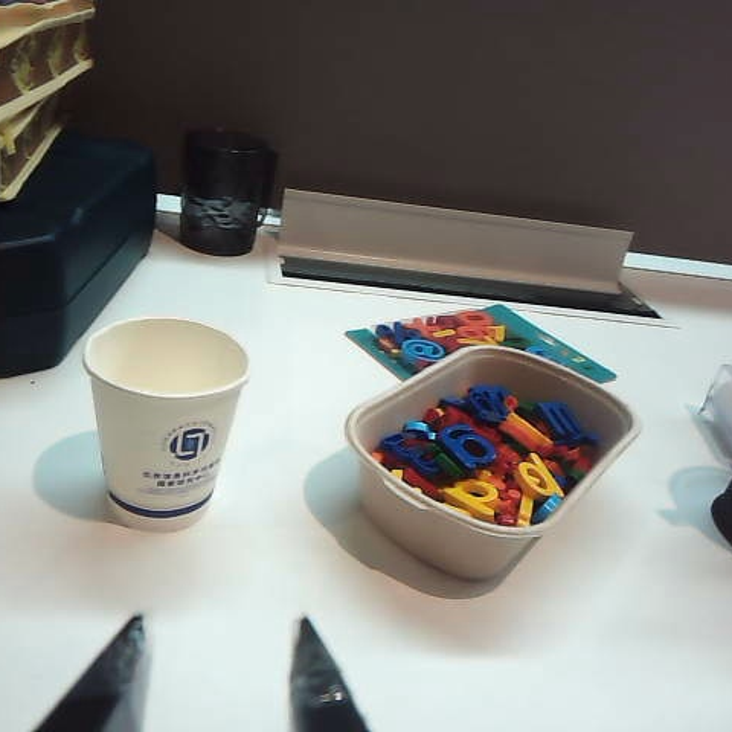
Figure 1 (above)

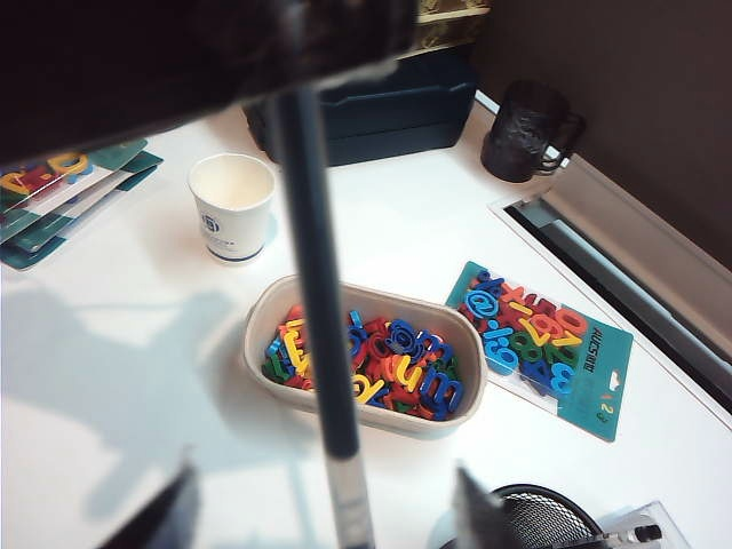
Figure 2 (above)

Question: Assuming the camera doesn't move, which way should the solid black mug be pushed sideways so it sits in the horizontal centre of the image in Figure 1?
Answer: right

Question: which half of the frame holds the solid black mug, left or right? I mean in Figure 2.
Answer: right

